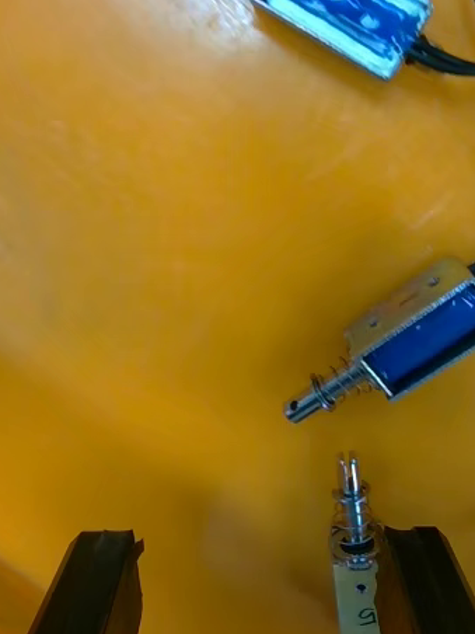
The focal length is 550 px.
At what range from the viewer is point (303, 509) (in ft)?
0.478

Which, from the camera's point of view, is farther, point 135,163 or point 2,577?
point 2,577

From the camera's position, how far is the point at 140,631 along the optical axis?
16.2 cm

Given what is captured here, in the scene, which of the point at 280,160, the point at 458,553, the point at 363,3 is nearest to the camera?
the point at 363,3

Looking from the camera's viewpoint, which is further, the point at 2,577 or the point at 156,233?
the point at 2,577

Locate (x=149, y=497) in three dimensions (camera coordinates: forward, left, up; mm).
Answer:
(148, 23, -47)

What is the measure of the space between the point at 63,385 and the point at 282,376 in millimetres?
54

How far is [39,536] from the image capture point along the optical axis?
6.06 inches

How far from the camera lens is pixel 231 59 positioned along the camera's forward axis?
0.112 meters

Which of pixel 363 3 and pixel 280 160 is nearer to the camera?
pixel 363 3

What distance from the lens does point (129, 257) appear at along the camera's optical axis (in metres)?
0.127

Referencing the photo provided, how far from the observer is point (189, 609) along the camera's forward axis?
0.159 metres

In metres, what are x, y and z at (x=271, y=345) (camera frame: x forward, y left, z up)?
(0.132, -0.008, -0.007)

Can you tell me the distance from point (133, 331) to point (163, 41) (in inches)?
2.56

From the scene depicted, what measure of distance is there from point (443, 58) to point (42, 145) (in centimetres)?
8.5

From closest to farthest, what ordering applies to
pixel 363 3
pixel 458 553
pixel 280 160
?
1. pixel 363 3
2. pixel 280 160
3. pixel 458 553

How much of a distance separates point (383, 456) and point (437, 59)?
0.092 meters

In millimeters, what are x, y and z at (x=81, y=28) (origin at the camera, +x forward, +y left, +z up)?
(112, 32, 60)

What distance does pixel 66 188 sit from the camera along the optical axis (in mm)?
123

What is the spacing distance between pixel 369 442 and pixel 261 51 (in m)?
0.095

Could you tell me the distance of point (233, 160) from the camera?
0.119m

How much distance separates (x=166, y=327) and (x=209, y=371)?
0.015m

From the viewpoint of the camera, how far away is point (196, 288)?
0.129 m
